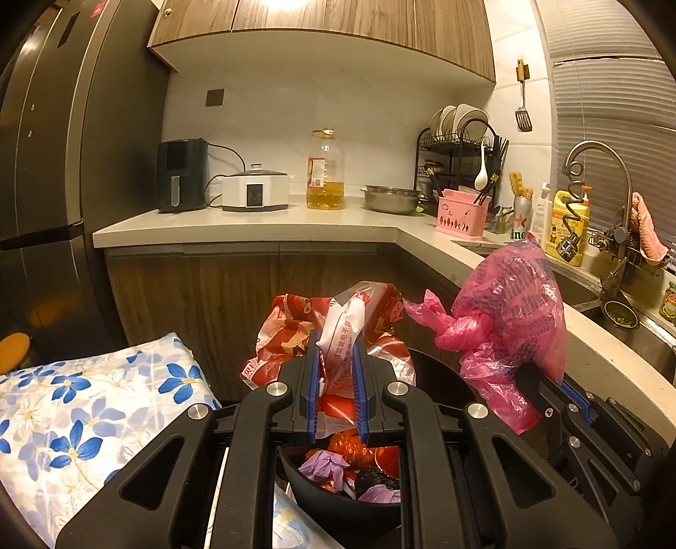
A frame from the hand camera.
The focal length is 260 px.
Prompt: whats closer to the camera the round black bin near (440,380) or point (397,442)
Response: point (397,442)

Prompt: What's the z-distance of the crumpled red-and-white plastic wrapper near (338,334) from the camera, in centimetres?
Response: 11.6 cm

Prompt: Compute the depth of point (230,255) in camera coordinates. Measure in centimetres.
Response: 70.5 cm

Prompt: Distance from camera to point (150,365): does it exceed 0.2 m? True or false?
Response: true

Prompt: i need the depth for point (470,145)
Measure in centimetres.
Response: 88.5 cm

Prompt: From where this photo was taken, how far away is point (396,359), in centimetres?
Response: 12.7 cm

